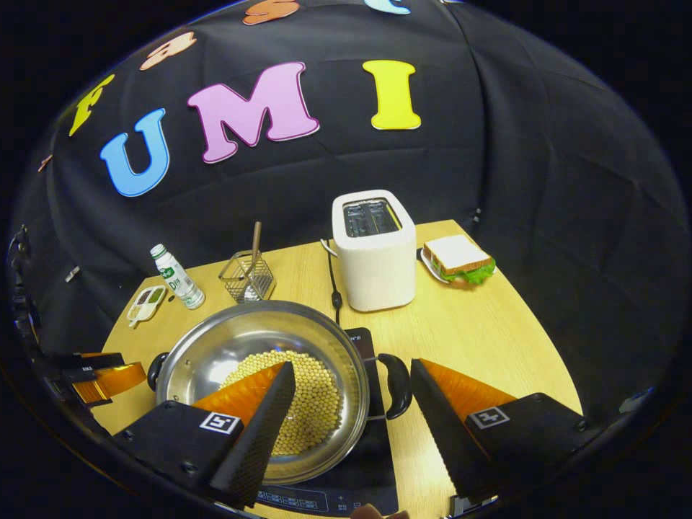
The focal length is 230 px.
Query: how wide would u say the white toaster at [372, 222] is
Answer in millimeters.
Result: My estimate is 113mm.
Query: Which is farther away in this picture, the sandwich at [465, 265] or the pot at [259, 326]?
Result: It would be the sandwich.
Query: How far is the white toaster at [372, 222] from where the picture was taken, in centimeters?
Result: About 37.9cm from the camera.
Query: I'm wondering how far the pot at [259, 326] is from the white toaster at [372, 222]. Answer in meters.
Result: That's roughly 0.257m.
